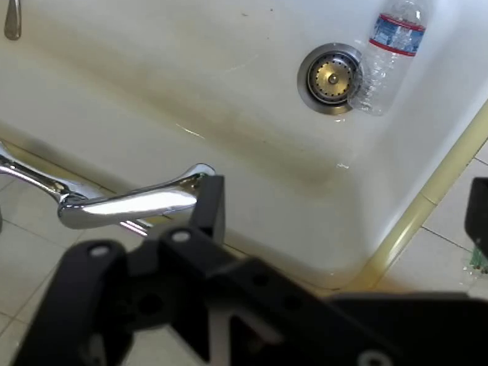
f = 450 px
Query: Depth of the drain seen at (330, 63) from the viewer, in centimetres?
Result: The drain seen at (330, 63) lies at roughly 69.5cm from the camera.
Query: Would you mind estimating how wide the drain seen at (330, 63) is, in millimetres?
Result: A grasp on the drain seen at (330, 63) requires a jaw opening of about 86mm.
